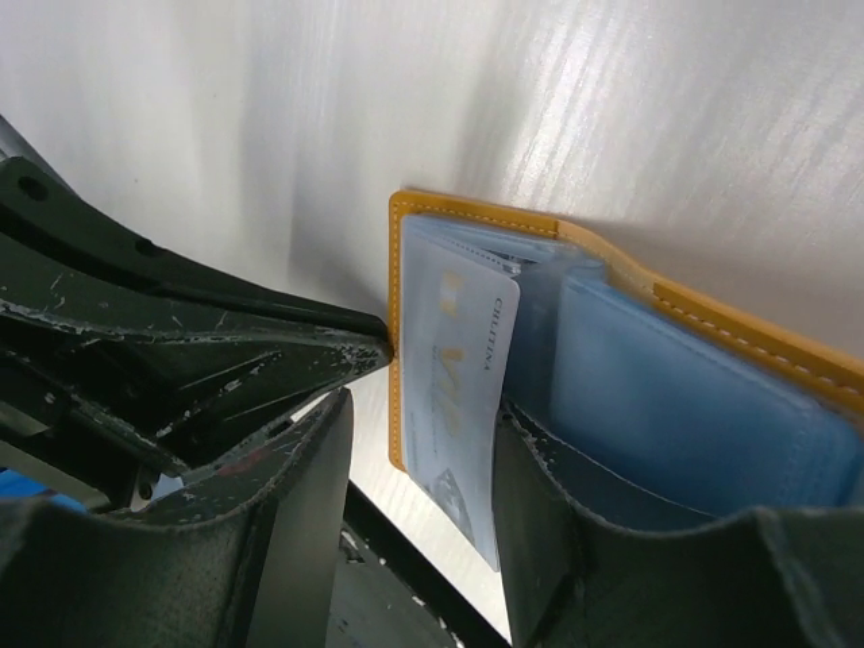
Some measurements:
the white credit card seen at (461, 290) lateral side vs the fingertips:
right
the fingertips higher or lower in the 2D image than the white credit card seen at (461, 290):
lower
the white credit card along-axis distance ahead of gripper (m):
0.014
